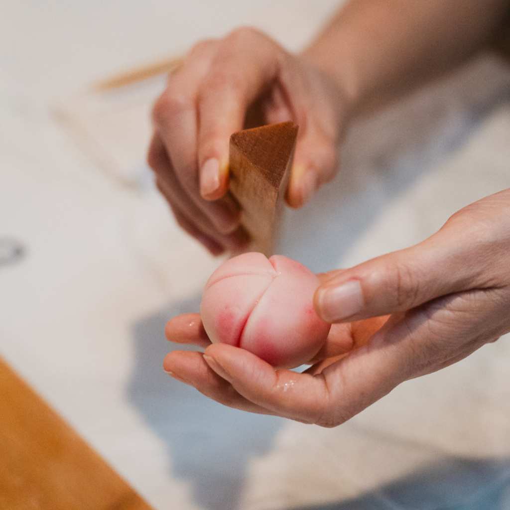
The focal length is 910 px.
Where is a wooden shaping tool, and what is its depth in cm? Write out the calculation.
Position in the image: (261, 178)
Opposite edges: (256, 250), (265, 126)
Span in pixels = sqrt((265 - 256)^2 + (250 - 126)^2) = 124 px
Real span ≈ 5.1 cm
Distance from the camera = focal length * real span / span in pixels = 910 * 5.1 / 124 = 37.4 cm
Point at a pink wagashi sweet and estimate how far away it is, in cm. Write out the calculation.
Position in the image: (264, 309)
Opposite edges: (209, 278), (323, 341)
Span in pixels = sqrt((323 - 209)^2 + (341 - 278)^2) = 130 px
Real span ≈ 5.0 cm
Distance from the camera = focal length * real span / span in pixels = 910 * 5.0 / 130 = 35.0 cm
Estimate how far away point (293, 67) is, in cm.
46.2
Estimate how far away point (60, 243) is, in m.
0.53
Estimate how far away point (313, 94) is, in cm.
47.2
